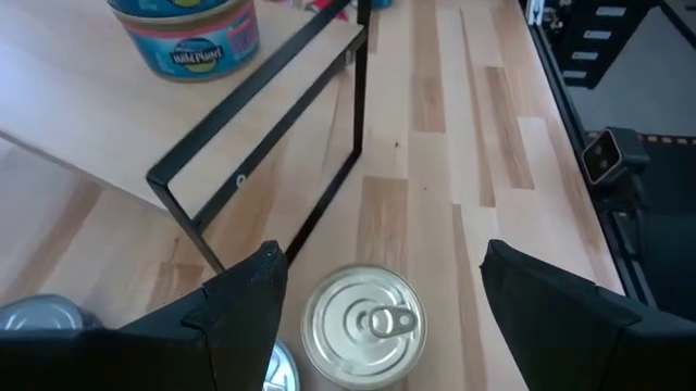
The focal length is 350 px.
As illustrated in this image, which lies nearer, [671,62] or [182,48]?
[182,48]

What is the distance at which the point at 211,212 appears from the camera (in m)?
0.178

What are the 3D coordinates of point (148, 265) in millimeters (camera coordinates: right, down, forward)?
(-183, 60, 315)

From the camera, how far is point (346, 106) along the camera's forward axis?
0.438 metres

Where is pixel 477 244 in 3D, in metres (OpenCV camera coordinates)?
(0.117, 0.043, 0.326)

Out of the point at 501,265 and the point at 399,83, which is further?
the point at 399,83

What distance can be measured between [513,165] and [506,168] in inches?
0.43

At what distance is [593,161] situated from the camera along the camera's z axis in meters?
0.353

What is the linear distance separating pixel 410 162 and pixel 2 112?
1.068ft

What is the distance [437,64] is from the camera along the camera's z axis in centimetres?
48.9

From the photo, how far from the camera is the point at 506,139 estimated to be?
1.327 feet

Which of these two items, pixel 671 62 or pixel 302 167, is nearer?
pixel 302 167

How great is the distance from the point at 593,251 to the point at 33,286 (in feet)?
1.645

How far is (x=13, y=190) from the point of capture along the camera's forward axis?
362 mm

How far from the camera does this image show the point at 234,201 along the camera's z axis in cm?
35.6

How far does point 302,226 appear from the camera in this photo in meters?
0.337
